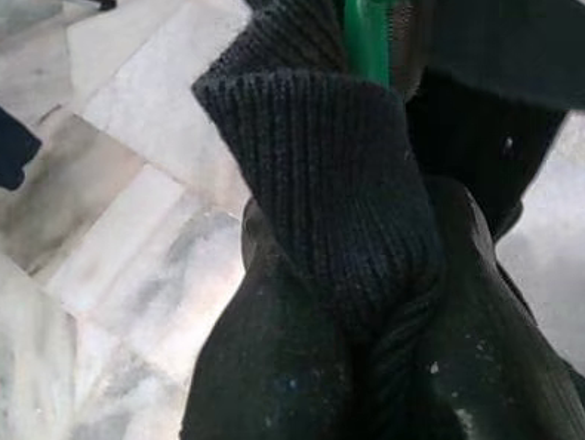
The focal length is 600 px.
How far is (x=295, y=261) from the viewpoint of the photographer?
0.062 meters

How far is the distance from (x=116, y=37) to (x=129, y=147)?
0.245m

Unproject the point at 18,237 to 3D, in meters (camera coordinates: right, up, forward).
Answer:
(-0.502, -0.032, 1.111)

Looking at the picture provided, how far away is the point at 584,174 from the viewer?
2.489ft

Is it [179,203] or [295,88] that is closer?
[295,88]

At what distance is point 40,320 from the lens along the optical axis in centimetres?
104.1

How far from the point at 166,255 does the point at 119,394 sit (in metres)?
0.224

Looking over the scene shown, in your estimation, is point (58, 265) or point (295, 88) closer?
point (295, 88)

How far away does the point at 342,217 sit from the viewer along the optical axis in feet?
0.200

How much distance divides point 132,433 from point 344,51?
95.6 centimetres

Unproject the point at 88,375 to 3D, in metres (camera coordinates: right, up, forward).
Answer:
(-0.326, -0.248, 0.978)

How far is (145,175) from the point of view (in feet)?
3.386

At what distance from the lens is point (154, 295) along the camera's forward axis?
38.07 inches

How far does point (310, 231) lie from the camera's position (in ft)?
0.200

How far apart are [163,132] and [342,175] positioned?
1.019 m

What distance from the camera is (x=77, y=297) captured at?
3.359 feet
